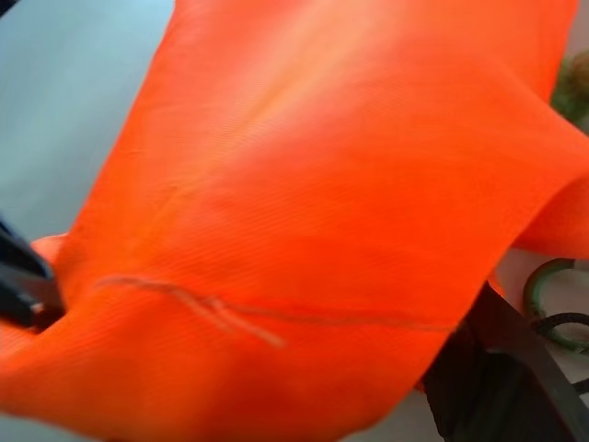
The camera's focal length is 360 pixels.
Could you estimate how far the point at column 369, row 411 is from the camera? The point at column 369, row 411 sits about 5.9 cm away.
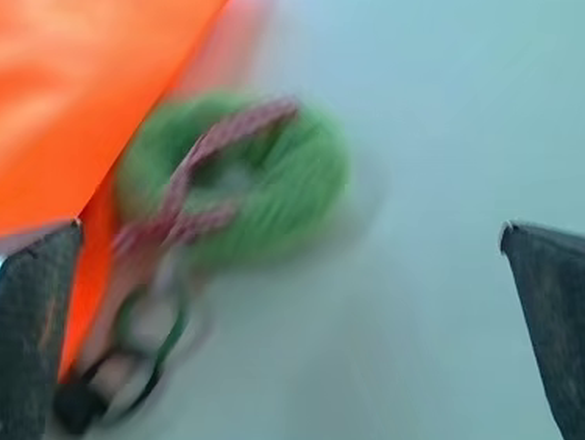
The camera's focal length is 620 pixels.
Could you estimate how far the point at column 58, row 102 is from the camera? The point at column 58, row 102 sits about 17.1 cm away.
